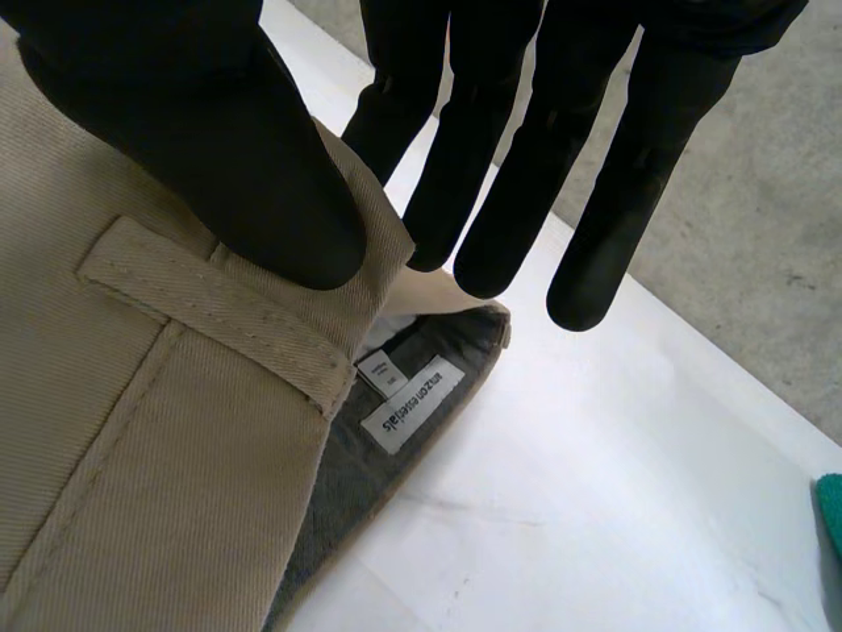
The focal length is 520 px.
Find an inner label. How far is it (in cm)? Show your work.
Pixel: (409, 415)
Opposite edges: (401, 389), (429, 417)
Size in the image = sqrt((429 - 401)**2 + (417 - 389)**2) = 40 px
True size ~ 1.7 cm
Depth = focal length * true size / size in the image = 520 * 1.7 / 40 = 22.1 cm
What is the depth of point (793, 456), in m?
0.453
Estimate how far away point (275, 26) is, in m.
0.584
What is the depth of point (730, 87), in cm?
52.2
